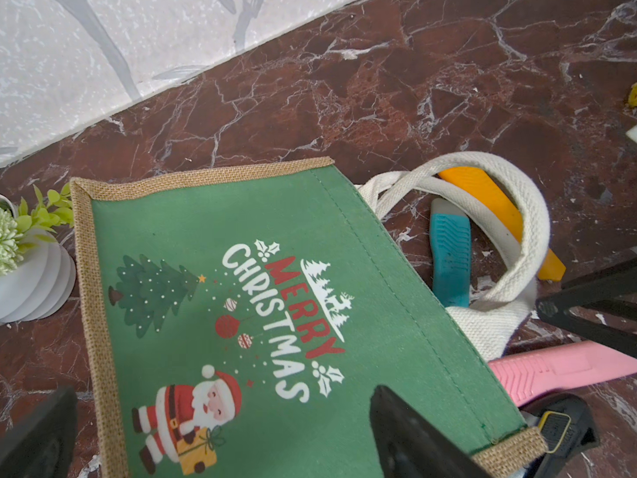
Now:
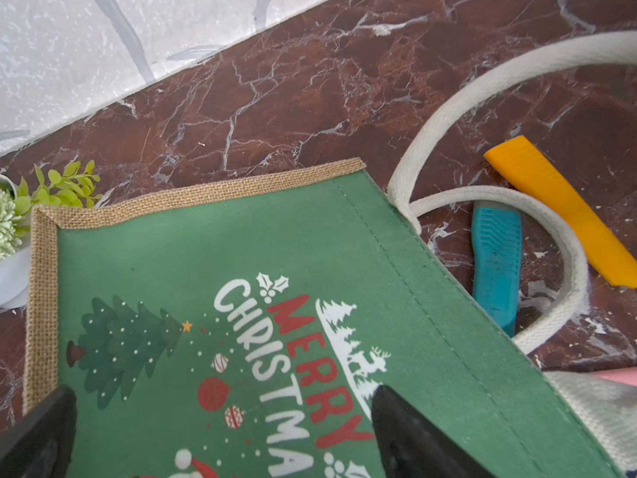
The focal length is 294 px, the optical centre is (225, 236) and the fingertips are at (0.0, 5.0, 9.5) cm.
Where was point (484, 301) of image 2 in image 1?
[442, 295]
